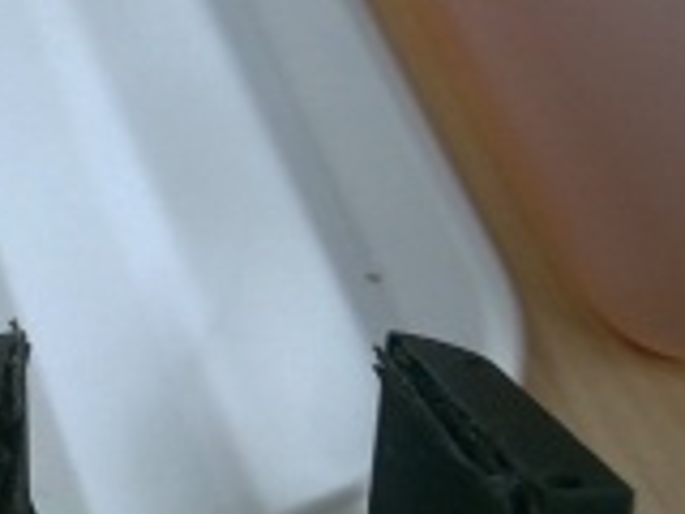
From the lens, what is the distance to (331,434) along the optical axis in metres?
0.15

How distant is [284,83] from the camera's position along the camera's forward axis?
6.87 inches

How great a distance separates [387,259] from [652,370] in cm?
4.8

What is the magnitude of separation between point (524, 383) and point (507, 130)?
4.6cm

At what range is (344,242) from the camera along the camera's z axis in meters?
0.17

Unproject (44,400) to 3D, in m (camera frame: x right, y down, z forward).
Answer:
(-0.048, 0.023, 0.143)

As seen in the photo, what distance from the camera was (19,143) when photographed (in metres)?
0.16

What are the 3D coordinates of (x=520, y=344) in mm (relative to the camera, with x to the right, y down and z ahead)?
(29, 15, 167)

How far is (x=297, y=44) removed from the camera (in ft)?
0.58

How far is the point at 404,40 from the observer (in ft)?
0.60

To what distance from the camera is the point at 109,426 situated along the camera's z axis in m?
0.14

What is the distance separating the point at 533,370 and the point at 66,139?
0.293 feet

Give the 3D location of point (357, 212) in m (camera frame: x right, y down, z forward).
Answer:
(0.002, -0.008, 0.169)

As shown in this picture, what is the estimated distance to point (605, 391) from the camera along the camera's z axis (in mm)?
168

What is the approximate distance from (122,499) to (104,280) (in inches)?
1.45

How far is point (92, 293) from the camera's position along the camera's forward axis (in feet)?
0.50

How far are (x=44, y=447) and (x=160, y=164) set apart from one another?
0.05 metres
